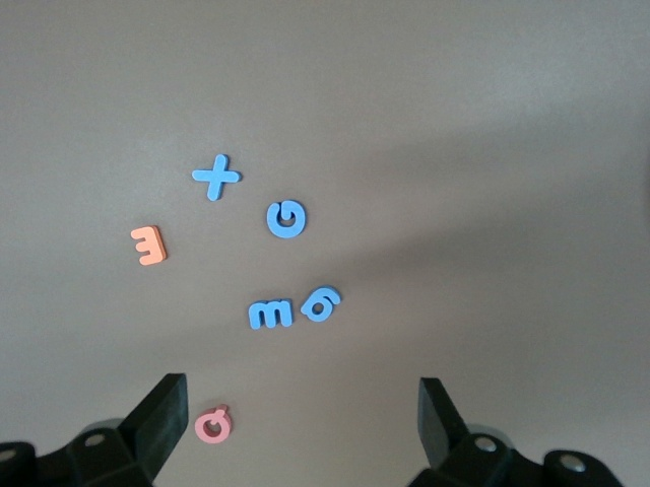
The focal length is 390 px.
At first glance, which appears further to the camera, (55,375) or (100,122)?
(55,375)

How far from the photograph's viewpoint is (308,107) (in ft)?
1.040

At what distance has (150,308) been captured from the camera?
0.352 metres

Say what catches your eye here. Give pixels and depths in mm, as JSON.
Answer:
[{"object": "pink letter", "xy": [212, 424], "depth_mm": 367}, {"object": "orange letter", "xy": [149, 246], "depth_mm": 333}]

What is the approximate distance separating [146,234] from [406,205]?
8.69 inches

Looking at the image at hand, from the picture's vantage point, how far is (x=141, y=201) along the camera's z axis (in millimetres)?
332

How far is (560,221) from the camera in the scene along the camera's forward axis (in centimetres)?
33.5

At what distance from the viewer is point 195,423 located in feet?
1.209

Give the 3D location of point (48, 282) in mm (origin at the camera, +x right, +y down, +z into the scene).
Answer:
(-249, 31, 347)

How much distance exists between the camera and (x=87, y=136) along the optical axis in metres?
0.321

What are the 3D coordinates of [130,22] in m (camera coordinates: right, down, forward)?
(-0.154, -0.176, 0.304)

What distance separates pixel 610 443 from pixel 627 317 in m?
0.131

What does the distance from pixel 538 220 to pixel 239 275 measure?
0.263 m

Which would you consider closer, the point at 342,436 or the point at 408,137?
the point at 408,137

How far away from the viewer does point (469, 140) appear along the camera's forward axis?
322 mm

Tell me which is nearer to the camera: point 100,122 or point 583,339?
point 100,122

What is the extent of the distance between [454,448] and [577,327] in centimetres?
31.2

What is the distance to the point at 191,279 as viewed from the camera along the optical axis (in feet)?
1.136
